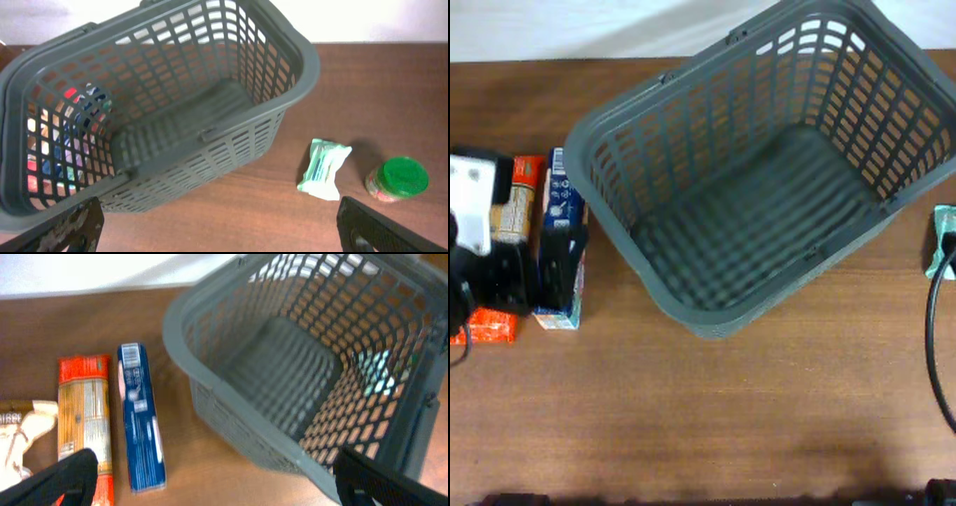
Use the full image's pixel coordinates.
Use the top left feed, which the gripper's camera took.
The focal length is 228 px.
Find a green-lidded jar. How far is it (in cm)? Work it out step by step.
Location: (395, 177)
Edges: (390, 158), (402, 199)
Span in pixels = √((402 − 390)² + (199 − 158)²) = 43 px
Real span ≈ 7.0 cm
Distance = focal length × real span / span in pixels = 228 × 7.0 / 43 = 37.1 cm
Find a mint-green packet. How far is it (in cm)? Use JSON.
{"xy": [323, 168], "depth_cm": 44.7}
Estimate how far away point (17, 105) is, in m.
0.358
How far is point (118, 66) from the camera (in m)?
0.456
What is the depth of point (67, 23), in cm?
73.7
